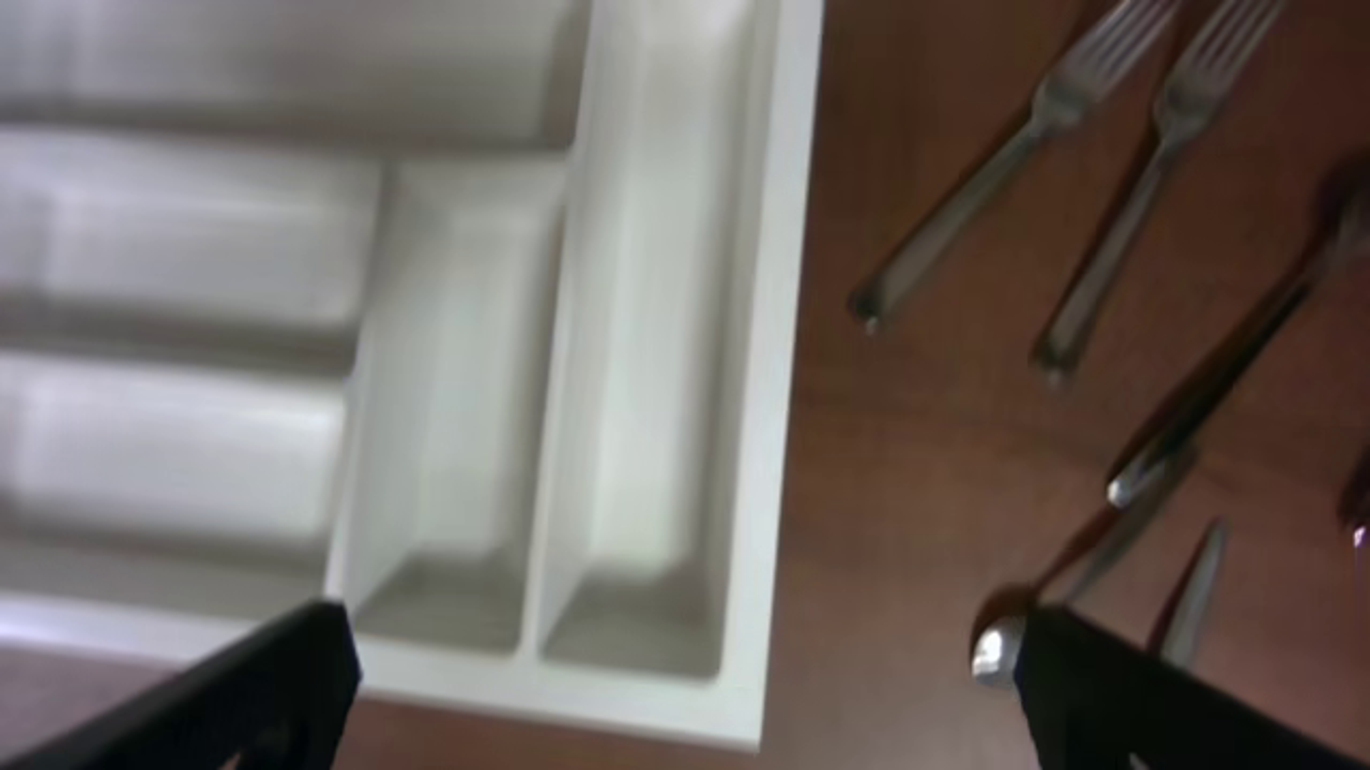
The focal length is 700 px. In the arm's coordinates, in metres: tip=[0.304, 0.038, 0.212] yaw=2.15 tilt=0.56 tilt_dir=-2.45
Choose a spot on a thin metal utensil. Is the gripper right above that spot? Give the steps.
Thin metal utensil: pixel (1343, 247)
Going straight down, the gripper lands at: (714, 524)
Gap right in the picture: about 0.276 m
Gap up in the picture: about 0.121 m
Picture right, in the arm's axes = (cos(yaw), sin(yaw)) = (cos(2.15), sin(2.15)) = (-0.547, 0.837)
Picture up, in the arm's axes = (-sin(yaw), cos(yaw)) = (-0.837, -0.547)
Move = gap right * picture right + gap up * picture up = 0.276 * (-0.547, 0.837) + 0.121 * (-0.837, -0.547) = (-0.252, 0.165) m
New position = tip + move = (0.304, 0.038) + (-0.252, 0.165) = (0.052, 0.203) m
Length of the move = sqrt((-0.252)^2 + 0.165^2) = 0.301 m
Lined up (within 0.02 m)? 0.301 >= 0.02, so no
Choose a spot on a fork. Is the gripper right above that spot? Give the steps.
Fork: pixel (1105, 52)
Going straight down, the gripper lands at: (714, 524)
Gap right in the picture: about 0.182 m
Gap up in the picture: about 0.217 m
Picture right, in the arm's axes = (cos(yaw), sin(yaw)) = (cos(2.15), sin(2.15)) = (-0.547, 0.837)
Picture up, in the arm's axes = (-sin(yaw), cos(yaw)) = (-0.837, -0.547)
Move = gap right * picture right + gap up * picture up = 0.182 * (-0.547, 0.837) + 0.217 * (-0.837, -0.547) = (-0.281, 0.034) m
New position = tip + move = (0.304, 0.038) + (-0.281, 0.034) = (0.023, 0.072) m
Length of the move = sqrt((-0.281)^2 + 0.034^2) = 0.283 m
Lined up (within 0.02 m)? 0.283 >= 0.02, so no
